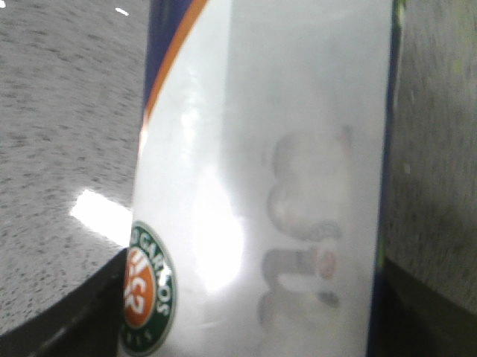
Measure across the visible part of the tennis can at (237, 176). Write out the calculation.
Real size ≈ 5.7 cm
Edges: (137, 170), (379, 186)
Size in the image = √((379 − 137)² + (186 − 170)²) = 243 px
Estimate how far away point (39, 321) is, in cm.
7.5
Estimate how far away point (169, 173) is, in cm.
8.0
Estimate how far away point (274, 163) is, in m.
0.078
